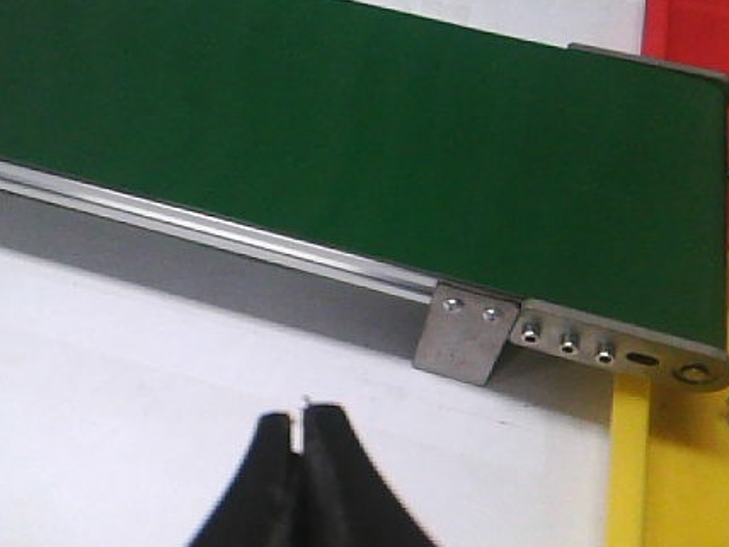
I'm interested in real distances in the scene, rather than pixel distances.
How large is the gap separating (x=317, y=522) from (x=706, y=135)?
1.152ft

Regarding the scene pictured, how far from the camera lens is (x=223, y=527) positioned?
83 millimetres

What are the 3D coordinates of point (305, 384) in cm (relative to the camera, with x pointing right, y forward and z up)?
(-2.7, 37.8, -5.0)

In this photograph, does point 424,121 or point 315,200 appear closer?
point 315,200

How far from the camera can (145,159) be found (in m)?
0.35

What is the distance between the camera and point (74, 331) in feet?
1.24

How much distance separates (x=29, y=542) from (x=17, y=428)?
49 millimetres

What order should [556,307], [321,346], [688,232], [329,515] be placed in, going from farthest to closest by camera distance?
[321,346], [688,232], [556,307], [329,515]

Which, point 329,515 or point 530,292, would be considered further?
point 530,292

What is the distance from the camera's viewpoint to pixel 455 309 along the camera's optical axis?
0.34m

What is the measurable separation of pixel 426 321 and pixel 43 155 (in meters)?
0.18

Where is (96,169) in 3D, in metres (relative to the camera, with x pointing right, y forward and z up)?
(-0.113, 0.344, 0.044)

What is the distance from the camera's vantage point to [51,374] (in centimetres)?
36.6

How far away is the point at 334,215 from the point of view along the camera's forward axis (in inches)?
13.55

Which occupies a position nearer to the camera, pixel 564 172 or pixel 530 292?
pixel 530 292

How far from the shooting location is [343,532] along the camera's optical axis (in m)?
0.08

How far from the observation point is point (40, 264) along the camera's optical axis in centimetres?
39.7

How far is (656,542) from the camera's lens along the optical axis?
1.165 ft

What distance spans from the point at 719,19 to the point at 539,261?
11.65 inches

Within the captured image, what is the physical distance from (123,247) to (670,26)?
14.23 inches

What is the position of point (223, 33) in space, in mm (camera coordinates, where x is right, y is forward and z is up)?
(-67, 396, 116)

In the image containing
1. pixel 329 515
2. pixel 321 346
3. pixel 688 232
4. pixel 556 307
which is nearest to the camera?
pixel 329 515

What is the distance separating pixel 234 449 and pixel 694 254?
0.673 ft
